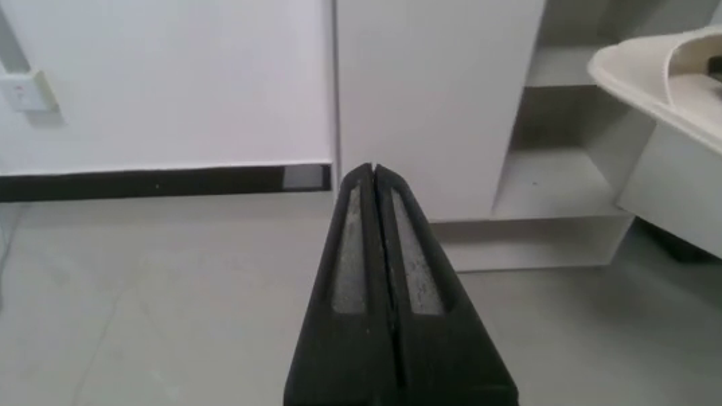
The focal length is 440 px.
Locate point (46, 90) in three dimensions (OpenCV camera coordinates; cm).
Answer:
(-53.5, -19.1, 70.4)

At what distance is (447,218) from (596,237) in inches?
12.29

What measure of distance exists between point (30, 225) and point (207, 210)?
340 millimetres

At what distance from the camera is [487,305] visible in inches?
28.24

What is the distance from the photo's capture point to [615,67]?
36.8cm

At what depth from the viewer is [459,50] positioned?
49.2 cm

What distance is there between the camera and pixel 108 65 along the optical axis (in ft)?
2.295

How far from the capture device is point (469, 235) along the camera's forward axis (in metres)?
0.778

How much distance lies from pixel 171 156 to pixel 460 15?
59.3 centimetres

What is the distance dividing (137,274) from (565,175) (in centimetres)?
74.5

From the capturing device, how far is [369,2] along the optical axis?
44.7cm

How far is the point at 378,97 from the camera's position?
1.702ft

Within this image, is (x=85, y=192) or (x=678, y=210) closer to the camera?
(x=678, y=210)

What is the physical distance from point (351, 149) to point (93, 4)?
47.2 centimetres

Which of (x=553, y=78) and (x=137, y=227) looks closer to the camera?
(x=553, y=78)

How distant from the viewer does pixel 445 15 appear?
46.6 centimetres

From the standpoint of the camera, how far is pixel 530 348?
2.199 ft

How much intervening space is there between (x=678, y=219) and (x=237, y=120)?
709 mm

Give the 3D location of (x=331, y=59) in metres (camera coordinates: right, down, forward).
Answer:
(-0.034, -0.160, 0.486)

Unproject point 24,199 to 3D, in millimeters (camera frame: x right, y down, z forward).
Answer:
(-670, -7, 826)
